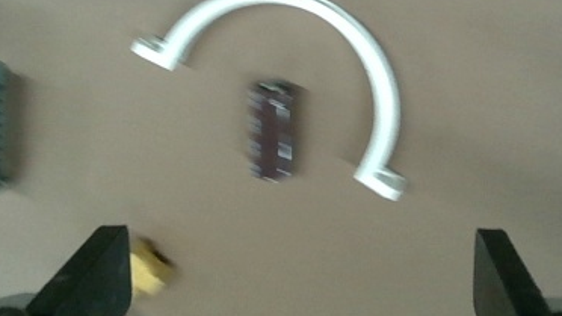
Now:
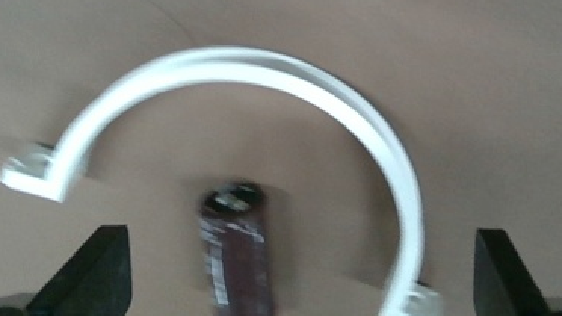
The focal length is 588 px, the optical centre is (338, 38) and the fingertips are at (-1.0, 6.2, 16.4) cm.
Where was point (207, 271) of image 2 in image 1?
[248, 127]
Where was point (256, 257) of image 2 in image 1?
[282, 126]
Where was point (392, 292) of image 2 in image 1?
[364, 165]
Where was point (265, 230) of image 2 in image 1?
[291, 110]
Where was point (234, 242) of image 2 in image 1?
[270, 112]
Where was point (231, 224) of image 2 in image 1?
[270, 100]
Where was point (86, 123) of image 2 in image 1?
[187, 25]
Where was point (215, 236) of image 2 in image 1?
[258, 104]
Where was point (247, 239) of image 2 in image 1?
[278, 112]
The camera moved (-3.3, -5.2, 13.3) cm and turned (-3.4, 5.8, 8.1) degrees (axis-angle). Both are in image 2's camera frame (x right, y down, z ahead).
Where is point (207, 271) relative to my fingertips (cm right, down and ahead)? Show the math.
Match in image 1: (248, 127)
Lens distortion: small
Corrected for the turn = (248, 127) rotated by (3.4, -5.8, -8.1) degrees = (198, 109)
Shift in y = 109 − 271 = -162 px
Pixels from centre = 109 − 38 = 71 px
Depth = (focal length × move down − pixels from centre × move ahead) ÷ shift = (588 × (-5.2) − 71 × 13.3) ÷ (-162) = (-3057.6 − 944.3) ÷ (-162) = -4001.9 ÷ (-162) = 24.7 cm
Right of the camera = (x − centre x) × depth ÷ focal length = (207 − 338) × 24.7 ÷ 588 = -5.5 cm
Down from the camera = (y − centre y) × depth ÷ focal length = (271 − 38) × 24.7 ÷ 588 = 9.8 cm
Offset = (right, down, depth) − fingertips = (-5.5, 9.8, 24.7) − (-1.0, 6.2, 16.4) = (-4.5, 3.6, 8.3) cm
Between the fingers? no
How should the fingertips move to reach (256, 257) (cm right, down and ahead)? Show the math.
Match in image 1: (282, 126)
Lens distortion: small
Corrected for the turn = (282, 126) rotated by (3.4, -5.8, -8.1) degrees = (233, 103)
Shift in y = 103 − 257 = -154 px
Pixels from centre = 103 − 38 = 65 px
Depth = (focal length × move down − pixels from centre × move ahead) ÷ shift = (588 × (-5.2) − 65 × 13.3) ÷ (-154) = (-3057.6 − 864.5) ÷ (-154) = -3922.1 ÷ (-154) = 25.5 cm
Right of the camera = (x − centre x) × depth ÷ focal length = (256 − 338) × 25.5 ÷ 588 = -3.6 cm
Down from the camera = (y − centre y) × depth ÷ focal length = (257 − 38) × 25.5 ÷ 588 = 9.5 cm
Offset = (right, down, depth) − fingertips = (-3.6, 9.5, 25.5) − (-1.0, 6.2, 16.4) = (-2.6, 3.3, 9.1) cm
Between the fingers? no
